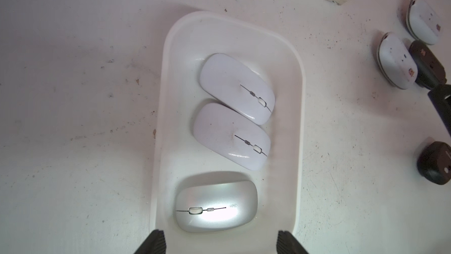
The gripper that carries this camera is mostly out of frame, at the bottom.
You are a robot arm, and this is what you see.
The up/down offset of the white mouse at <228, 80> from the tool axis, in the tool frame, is 6.0 cm up.
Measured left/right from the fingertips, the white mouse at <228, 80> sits 0.2 cm to the right.
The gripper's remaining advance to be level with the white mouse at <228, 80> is 16.7 cm.
